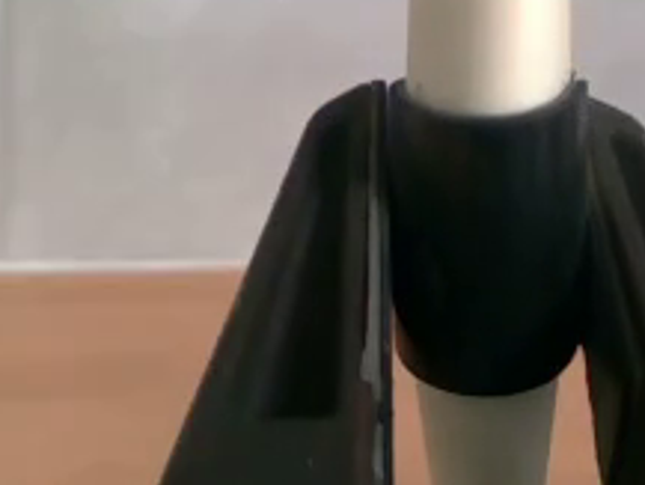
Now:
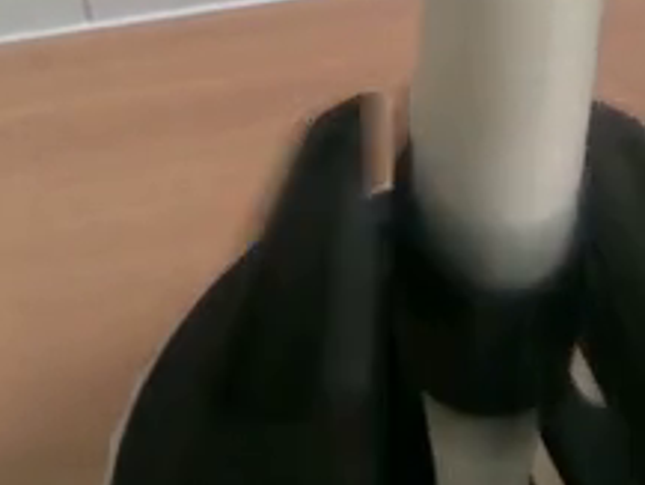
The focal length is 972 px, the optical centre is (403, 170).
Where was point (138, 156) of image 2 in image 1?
[38, 408]
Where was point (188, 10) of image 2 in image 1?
[85, 261]
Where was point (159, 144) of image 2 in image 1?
[56, 399]
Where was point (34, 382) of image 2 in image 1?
out of view
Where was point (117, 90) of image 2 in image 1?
[21, 338]
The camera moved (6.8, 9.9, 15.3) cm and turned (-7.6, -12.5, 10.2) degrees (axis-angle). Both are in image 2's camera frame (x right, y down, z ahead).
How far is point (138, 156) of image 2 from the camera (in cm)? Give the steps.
Match in image 1: (38, 408)
Lens distortion: small
With the camera's turn undone = (38, 408) rotated by (7.6, 12.5, -10.2) degrees = (303, 305)
Disparity in x = 303 - 138 = 165 px
Pixels from centre = 303 - 403 = -100 px
Depth = (focal length · move right - pixels from centre · move ahead) / disparity = (972 · 6.8 - (-100) · 15.3) / 165 = (6609.6 - (-1530)) / 165 = 8139.6 / 165 = 49.3 cm
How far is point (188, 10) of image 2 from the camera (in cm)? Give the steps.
Match in image 1: (85, 261)
Lens distortion: small
With the camera's turn undone = (85, 261) rotated by (7.6, 12.5, -10.2) degrees = (317, 165)
Disparity in y = 165 - 10 = 155 px
Pixels from centre = 165 - 170 = -5 px
Depth = (focal length · move down - pixels from centre · move ahead) / disparity = (972 · 9.9 - (-5) · 15.3) / 155 = (9622.8 - (-76.5)) / 155 = 9699.3 / 155 = 62.6 cm
